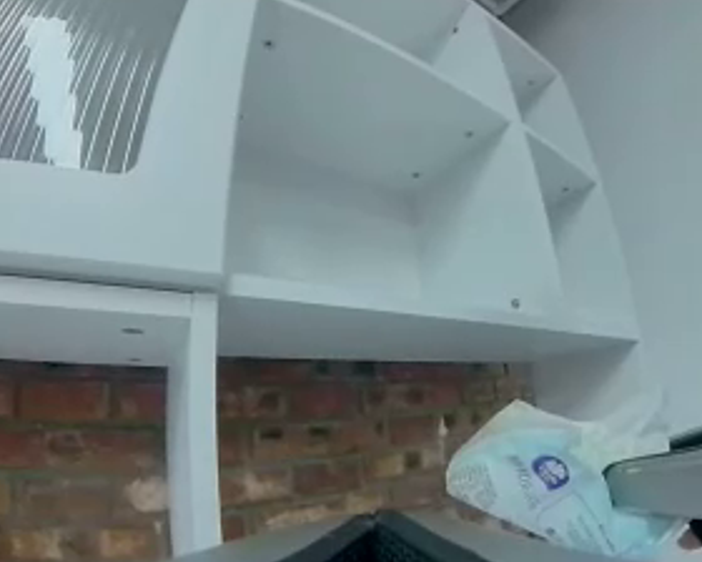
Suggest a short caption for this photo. Gripper holding a soft pack near white shelves
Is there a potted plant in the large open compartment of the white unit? No, there is no potted plant in that compartment.
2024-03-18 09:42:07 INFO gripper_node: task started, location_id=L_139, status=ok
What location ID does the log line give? The location ID in the log line is L_139.
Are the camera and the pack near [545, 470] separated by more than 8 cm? Yes
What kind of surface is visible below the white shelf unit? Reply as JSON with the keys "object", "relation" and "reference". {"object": "brick wall", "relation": "below", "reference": "white shelf unit"}
